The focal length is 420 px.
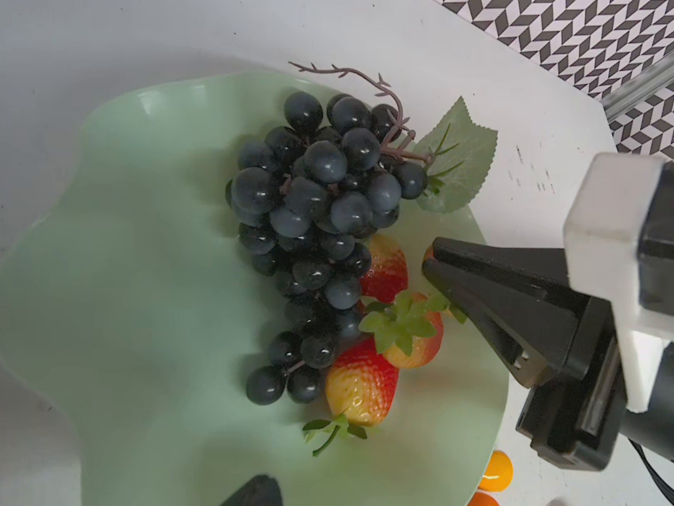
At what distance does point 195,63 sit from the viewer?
0.274 metres

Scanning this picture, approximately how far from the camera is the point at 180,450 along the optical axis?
196 millimetres

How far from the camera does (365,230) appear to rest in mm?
209

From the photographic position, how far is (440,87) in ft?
1.306

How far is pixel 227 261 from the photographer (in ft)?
0.787

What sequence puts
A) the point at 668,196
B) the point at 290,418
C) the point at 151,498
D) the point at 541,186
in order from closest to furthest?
the point at 668,196
the point at 151,498
the point at 290,418
the point at 541,186

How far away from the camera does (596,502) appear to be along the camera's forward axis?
32.8 centimetres

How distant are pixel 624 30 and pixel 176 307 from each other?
0.655 m

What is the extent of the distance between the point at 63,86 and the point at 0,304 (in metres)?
0.124

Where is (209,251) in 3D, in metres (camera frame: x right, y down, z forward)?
(-0.059, -0.001, 0.236)

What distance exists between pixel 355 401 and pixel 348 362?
0.019m

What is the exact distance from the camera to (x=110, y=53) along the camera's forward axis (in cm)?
25.1

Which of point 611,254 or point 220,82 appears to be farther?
point 220,82

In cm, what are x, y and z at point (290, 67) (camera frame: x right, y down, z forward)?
(-2.8, -12.2, 31.3)

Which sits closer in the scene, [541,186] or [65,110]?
[65,110]

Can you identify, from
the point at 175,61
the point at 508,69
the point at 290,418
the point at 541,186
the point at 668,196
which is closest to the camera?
the point at 668,196

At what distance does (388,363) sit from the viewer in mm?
232

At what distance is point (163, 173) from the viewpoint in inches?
8.14

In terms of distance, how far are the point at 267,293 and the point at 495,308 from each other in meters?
0.125

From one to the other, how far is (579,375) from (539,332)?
0.071 ft

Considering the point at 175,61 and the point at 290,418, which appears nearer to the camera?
the point at 290,418

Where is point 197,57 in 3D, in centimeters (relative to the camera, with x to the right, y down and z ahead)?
(-7.6, -10.7, 27.6)

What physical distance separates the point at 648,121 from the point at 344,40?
23.15 inches
